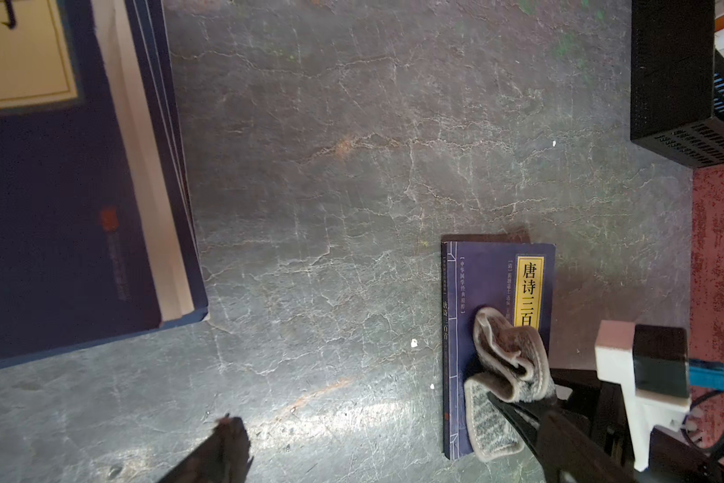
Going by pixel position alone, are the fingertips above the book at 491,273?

No.

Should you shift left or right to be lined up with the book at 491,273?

Right, that's it.

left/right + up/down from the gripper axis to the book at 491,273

It's 9.5 centimeters to the right and 5.2 centimeters down.

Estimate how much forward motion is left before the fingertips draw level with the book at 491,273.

The book at 491,273: 19.1 centimeters.

